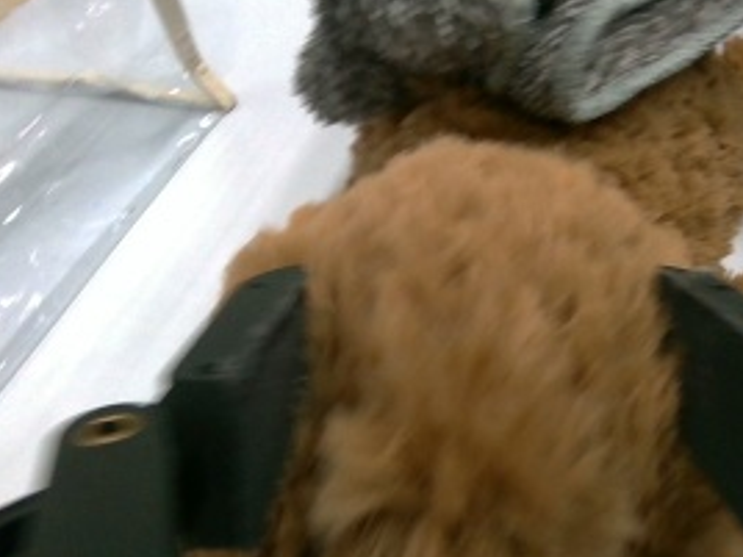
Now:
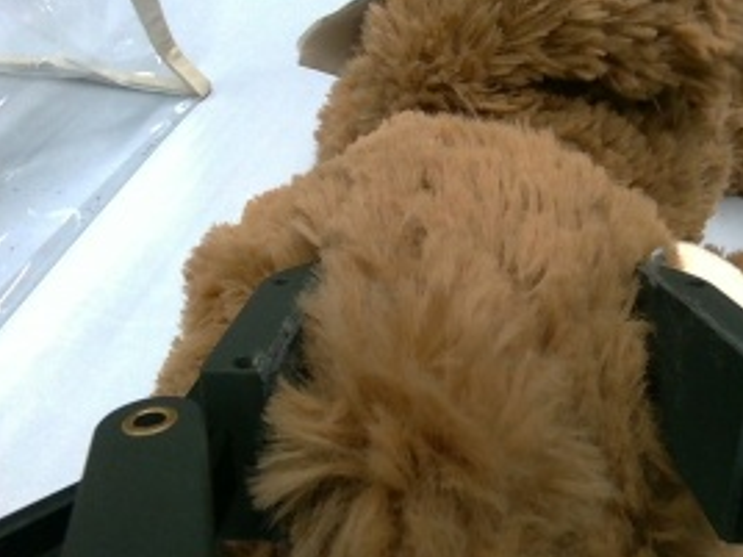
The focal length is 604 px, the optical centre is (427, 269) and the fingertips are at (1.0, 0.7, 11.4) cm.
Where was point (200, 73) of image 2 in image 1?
[226, 87]
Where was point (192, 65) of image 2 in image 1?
[218, 79]
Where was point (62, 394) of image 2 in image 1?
[105, 398]
